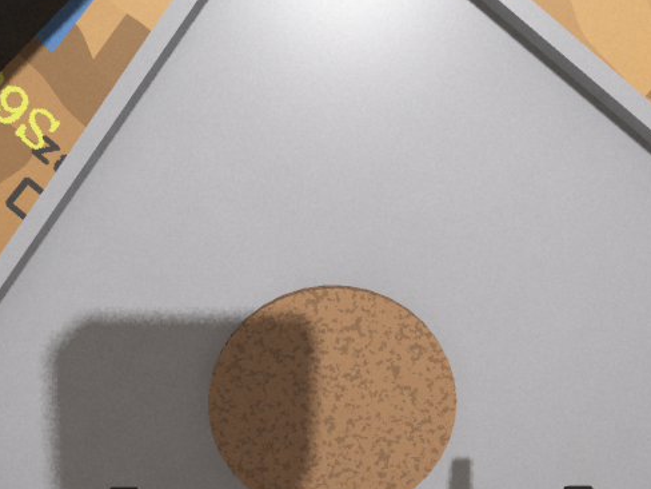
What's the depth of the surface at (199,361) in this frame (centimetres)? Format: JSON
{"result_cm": 21.6}
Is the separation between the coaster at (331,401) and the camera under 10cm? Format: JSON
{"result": false}
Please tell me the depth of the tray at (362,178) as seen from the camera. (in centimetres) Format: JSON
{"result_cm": 20.5}
